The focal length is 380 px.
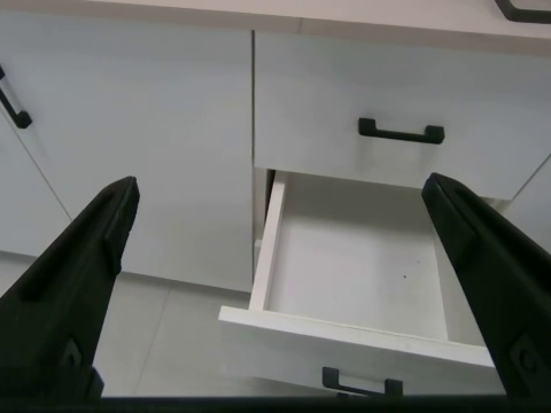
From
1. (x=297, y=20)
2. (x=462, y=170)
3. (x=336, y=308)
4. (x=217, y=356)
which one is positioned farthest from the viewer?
(x=217, y=356)

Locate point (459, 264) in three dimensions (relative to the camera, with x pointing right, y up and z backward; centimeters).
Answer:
(5.4, -1.7, -11.1)

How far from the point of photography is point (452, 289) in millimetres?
605

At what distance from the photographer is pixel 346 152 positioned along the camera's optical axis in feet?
1.68

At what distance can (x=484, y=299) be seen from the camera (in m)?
0.10

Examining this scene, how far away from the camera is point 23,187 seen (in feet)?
2.23

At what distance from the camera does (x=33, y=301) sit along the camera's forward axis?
7.7cm

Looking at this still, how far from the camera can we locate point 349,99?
449 millimetres

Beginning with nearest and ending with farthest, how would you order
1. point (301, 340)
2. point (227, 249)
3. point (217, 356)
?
1. point (301, 340)
2. point (227, 249)
3. point (217, 356)

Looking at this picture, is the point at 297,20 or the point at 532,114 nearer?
the point at 297,20

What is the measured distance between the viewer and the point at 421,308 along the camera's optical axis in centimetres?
61.8

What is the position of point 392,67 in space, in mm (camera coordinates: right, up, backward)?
(127, 152, -412)

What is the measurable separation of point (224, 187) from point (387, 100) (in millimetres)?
280

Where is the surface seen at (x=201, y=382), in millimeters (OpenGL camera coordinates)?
(-170, -402, -835)

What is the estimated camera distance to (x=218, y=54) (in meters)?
0.42

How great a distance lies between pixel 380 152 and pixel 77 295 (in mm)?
470

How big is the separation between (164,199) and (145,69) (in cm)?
24.8

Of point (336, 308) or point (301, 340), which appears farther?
point (336, 308)

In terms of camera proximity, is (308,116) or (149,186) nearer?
(308,116)

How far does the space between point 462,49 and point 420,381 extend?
1.278 ft

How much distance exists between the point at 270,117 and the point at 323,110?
2.68 inches

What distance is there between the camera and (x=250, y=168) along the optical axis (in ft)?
1.83

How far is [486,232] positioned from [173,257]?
748 mm
